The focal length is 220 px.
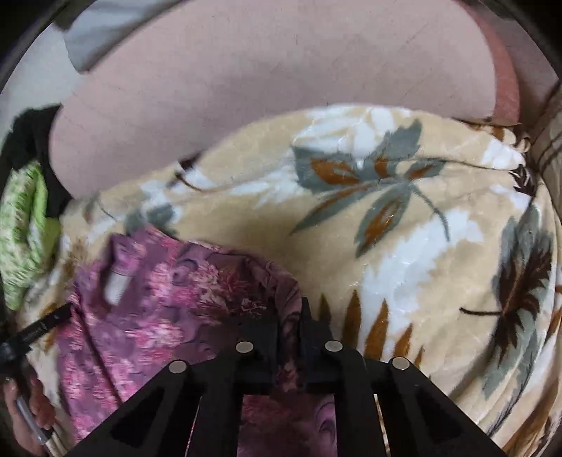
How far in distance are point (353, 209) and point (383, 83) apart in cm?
12.4

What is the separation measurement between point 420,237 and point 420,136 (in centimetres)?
9.6

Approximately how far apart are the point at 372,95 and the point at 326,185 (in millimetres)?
95

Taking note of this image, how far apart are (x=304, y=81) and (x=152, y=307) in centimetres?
22.8

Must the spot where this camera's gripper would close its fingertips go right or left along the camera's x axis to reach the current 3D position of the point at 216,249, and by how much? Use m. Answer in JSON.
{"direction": "left", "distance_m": 0.048}

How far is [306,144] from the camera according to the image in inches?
6.42

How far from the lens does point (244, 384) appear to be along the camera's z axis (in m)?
0.07

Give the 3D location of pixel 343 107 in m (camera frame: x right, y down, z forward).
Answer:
(0.050, -0.117, 0.145)

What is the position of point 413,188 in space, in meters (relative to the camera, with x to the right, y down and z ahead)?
(0.094, -0.043, 0.131)

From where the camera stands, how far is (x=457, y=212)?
11.7 centimetres

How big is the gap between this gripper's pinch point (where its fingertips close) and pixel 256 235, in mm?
56

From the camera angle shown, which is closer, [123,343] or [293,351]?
[293,351]

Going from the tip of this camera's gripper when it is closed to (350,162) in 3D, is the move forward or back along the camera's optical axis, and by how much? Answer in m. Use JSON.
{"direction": "forward", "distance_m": 0.026}

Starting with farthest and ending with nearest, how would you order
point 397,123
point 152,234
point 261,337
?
1. point 152,234
2. point 397,123
3. point 261,337

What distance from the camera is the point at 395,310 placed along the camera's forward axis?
0.11 meters

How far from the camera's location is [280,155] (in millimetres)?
172

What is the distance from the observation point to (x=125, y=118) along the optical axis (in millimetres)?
159

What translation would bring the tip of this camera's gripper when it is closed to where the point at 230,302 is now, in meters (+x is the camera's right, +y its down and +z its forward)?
(-0.035, -0.002, 0.006)

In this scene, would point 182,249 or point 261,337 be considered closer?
point 261,337

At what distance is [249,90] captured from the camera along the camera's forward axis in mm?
151

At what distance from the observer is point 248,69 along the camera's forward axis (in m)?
0.14

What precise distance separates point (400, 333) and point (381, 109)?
169 millimetres

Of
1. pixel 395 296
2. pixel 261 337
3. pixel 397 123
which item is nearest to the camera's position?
pixel 261 337

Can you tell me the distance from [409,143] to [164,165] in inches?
9.31

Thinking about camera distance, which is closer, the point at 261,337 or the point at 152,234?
the point at 261,337

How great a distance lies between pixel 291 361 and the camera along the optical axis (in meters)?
0.09

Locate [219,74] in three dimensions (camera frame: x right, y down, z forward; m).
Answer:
(-0.056, -0.155, 0.139)
